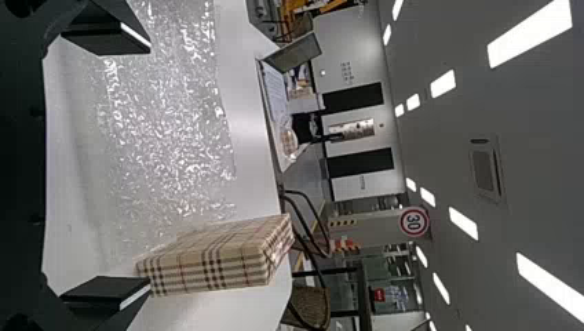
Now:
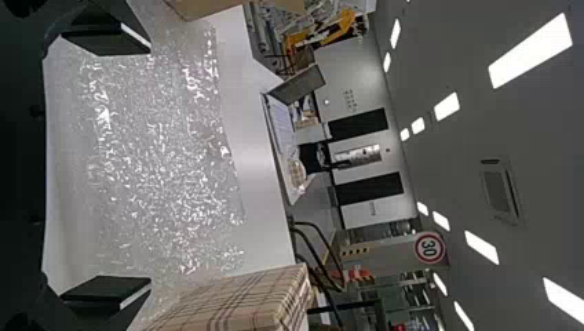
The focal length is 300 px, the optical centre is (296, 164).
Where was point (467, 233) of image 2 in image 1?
[451, 210]
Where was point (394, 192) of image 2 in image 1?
[385, 167]
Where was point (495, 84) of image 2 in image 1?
[492, 63]
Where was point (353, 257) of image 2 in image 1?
[340, 227]
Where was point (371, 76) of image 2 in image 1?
[369, 49]
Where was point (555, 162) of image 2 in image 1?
[541, 144]
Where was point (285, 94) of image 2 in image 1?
[280, 61]
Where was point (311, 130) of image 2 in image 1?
[306, 100]
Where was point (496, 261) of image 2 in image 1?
[476, 237]
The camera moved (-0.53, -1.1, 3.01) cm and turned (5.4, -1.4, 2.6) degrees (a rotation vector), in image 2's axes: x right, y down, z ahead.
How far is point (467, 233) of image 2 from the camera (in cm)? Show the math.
Same point in image 1: (451, 210)
Lens distortion: small
Without the rotation = (451, 210) rotated by (-5.4, 1.4, -2.6) degrees = (466, 233)
Disparity in x = 466 - 467 = -1 px, too small to triangulate
Estimated depth ≈ 495.6 cm
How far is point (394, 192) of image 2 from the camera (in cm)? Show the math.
Same point in image 1: (385, 167)
Lens distortion: small
Without the rotation = (385, 167) rotated by (-5.4, 1.4, -2.6) degrees = (394, 191)
Disparity in y = 191 - 192 = -1 px, too small to triangulate
Estimated depth ≈ 839.6 cm
